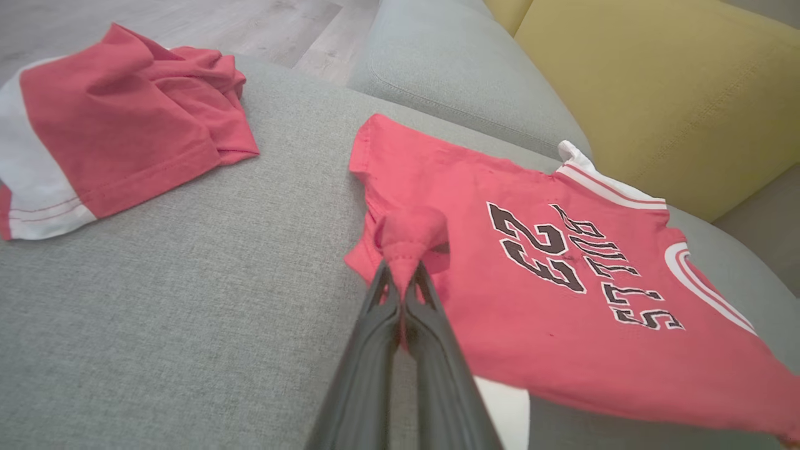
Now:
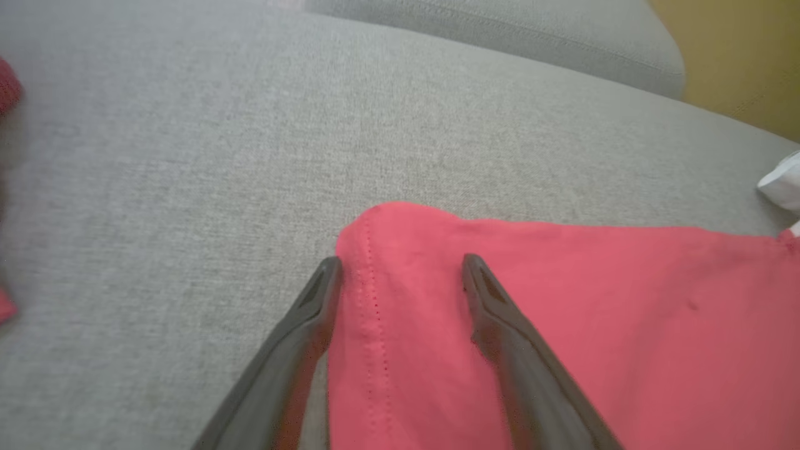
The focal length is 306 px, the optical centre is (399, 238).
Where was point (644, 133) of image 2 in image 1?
[523, 164]
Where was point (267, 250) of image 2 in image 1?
[343, 160]
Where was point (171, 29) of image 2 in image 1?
[299, 86]
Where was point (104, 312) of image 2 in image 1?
[289, 162]
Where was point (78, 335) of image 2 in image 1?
[281, 166]
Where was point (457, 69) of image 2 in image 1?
[428, 124]
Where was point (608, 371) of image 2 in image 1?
[467, 217]
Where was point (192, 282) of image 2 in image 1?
[318, 162]
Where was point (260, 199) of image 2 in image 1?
[341, 147]
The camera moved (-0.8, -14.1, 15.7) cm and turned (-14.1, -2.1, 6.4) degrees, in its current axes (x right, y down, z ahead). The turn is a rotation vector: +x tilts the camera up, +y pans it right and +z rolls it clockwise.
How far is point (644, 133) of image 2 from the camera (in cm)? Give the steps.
Match in image 1: (523, 164)
Lens distortion: too large to triangulate
Depth ≈ 20.7 cm
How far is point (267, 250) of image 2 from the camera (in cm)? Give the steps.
Match in image 1: (343, 160)
Lens distortion: small
Without the rotation = (343, 160) rotated by (14.1, 2.1, -6.4) degrees = (336, 81)
Disparity in y = 81 − 250 = -169 px
Pixels from centre = 81 − 238 = -157 px
Depth = (focal length × move down − pixels from centre × move ahead) / disparity = (306 × (-14.1) − (-157) × 15.7) / (-169) = (-4314.6 − (-2464.9)) / (-169) = -1849.7 / (-169) = 10.9 cm
